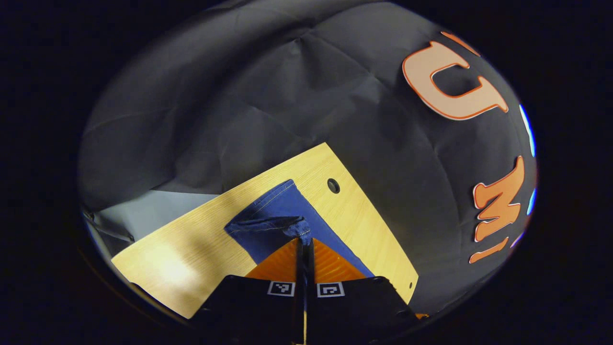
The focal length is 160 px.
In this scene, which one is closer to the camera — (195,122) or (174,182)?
(195,122)

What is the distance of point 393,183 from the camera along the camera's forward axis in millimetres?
535

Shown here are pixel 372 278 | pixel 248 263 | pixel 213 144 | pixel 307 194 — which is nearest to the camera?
pixel 372 278

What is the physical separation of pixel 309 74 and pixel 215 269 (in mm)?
620

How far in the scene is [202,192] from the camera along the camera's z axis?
2.761 ft

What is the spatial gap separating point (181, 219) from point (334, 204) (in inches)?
15.57

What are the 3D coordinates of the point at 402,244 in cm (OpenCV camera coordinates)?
(49.1, 39.8, 59.0)

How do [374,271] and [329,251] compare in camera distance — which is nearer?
[329,251]

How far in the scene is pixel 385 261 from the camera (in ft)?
1.536

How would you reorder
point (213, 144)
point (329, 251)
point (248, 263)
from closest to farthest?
point (329, 251) < point (248, 263) < point (213, 144)

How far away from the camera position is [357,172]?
609 mm

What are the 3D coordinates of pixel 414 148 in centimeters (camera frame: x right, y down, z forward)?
(37.4, -10.8, 43.0)

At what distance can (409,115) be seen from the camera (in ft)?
1.268

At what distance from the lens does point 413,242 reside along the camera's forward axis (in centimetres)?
53.2

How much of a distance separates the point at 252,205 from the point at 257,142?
42.5 centimetres

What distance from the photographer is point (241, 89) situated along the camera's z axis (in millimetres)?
434

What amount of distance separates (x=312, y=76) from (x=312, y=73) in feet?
0.041

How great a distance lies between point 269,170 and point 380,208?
1.770 ft

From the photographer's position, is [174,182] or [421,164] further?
[174,182]

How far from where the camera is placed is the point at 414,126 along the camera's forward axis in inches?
15.58

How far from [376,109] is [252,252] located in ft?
1.838

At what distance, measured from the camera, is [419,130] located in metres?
0.390

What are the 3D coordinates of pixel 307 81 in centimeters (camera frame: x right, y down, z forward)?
(0.5, -36.1, 43.0)
